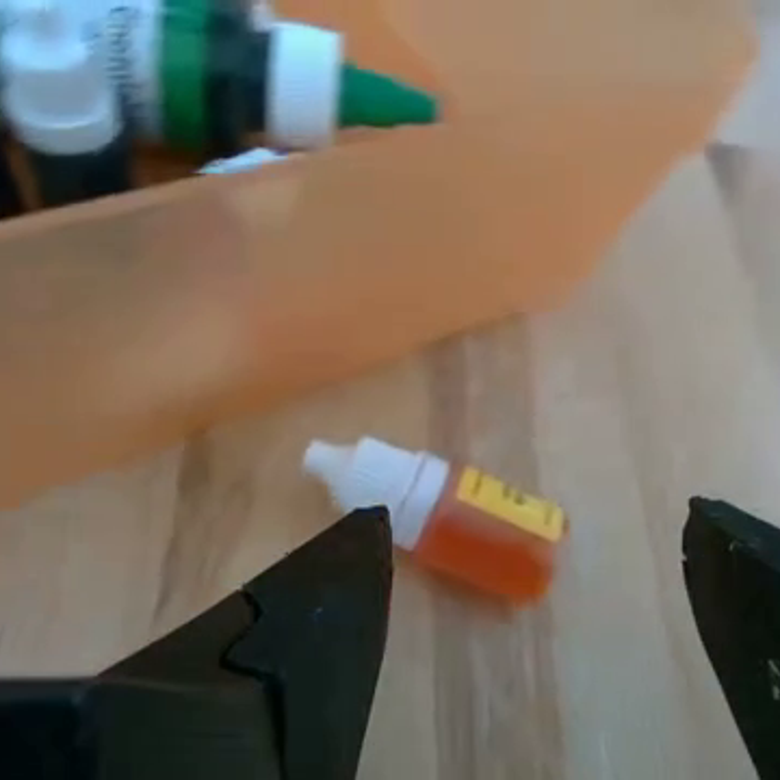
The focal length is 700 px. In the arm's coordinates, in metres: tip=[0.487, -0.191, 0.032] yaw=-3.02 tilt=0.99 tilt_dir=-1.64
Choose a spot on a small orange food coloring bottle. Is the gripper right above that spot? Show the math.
Small orange food coloring bottle: at (482, 531)
Spot straight below the gripper: (496, 565)
Offset right in the picture ≈ -0.003 m
Offset up in the picture ≈ 0.004 m
Picture right, in the arm's axes = (cos(yaw), sin(yaw)) = (cos(-3.02), sin(-3.02)) = (-0.993, -0.121)
Picture up, in the arm's axes = (-sin(yaw), cos(yaw)) = (0.121, -0.993)
Move = offset right * picture right + offset up * picture up = -0.003 * (-0.993, -0.121) + 0.004 * (0.121, -0.993) = (0.003, -0.004) m
Goal = tip + move = (0.487, -0.191) + (0.003, -0.004) = (0.490, -0.195) m
Distance to move = sqrt(0.003^2 + (-0.004)^2) = 0.005 m
Lined up (within 0.02 m)? 0.005 < 0.02, so yes
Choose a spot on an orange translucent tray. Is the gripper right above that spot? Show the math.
Orange translucent tray: at (313, 261)
Spot straight below the gripper: (496, 565)
Offset right in the picture ≈ -0.038 m
Offset up in the picture ≈ 0.034 m
Picture right, in the arm's axes = (cos(yaw), sin(yaw)) = (cos(-3.02), sin(-3.02)) = (-0.993, -0.121)
Picture up, in the arm's axes = (-sin(yaw), cos(yaw)) = (0.121, -0.993)
Move = offset right * picture right + offset up * picture up = -0.038 * (-0.993, -0.121) + 0.034 * (0.121, -0.993) = (0.042, -0.029) m
Goal = tip + move = (0.487, -0.191) + (0.042, -0.029) = (0.529, -0.220) m
Distance to move = sqrt(0.042^2 + (-0.029)^2) = 0.051 m
Lined up (within 0.02 m)? 0.051 >= 0.02, so no
